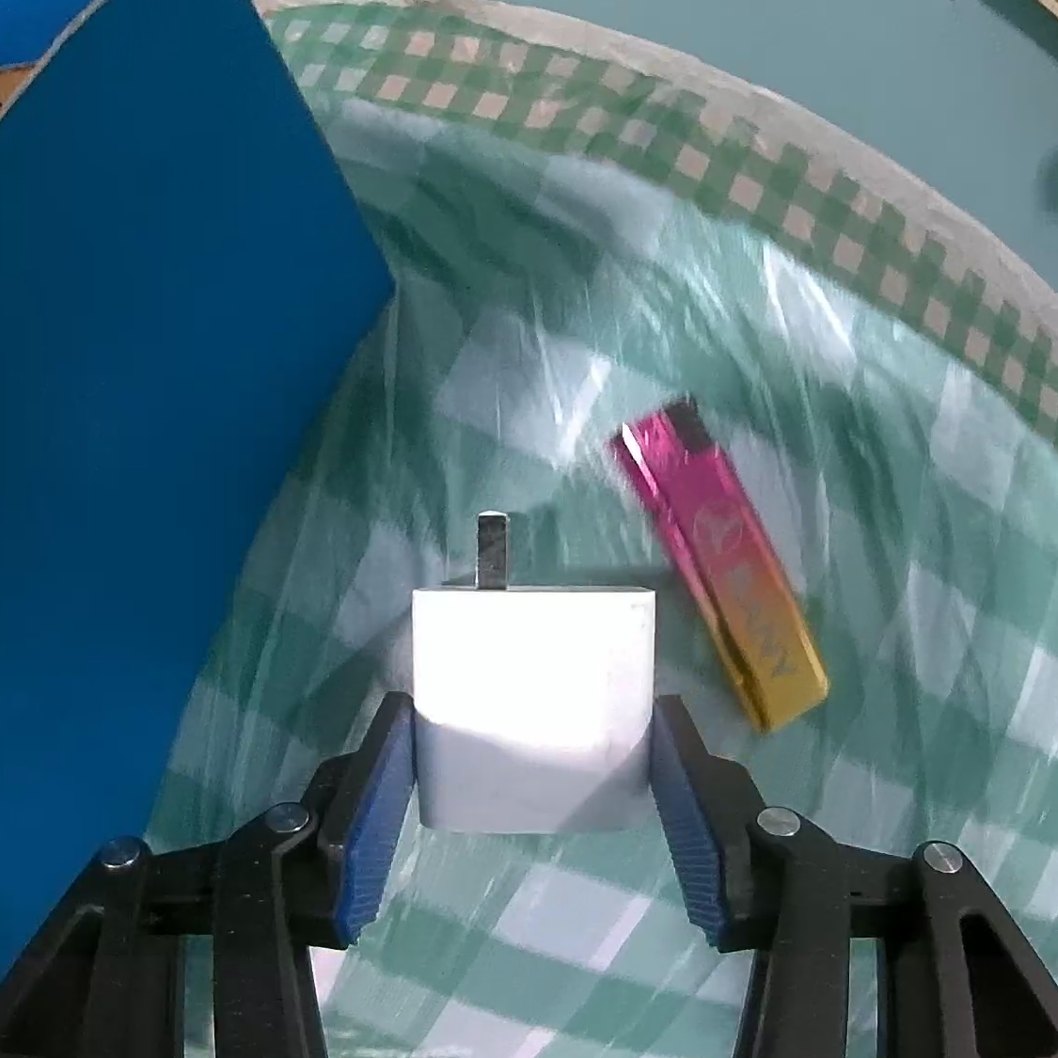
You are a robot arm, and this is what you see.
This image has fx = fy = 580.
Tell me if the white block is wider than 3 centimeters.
yes
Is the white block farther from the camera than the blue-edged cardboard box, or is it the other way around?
The white block.
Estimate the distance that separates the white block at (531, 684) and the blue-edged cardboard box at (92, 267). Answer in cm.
It comes to 9.9 centimeters.
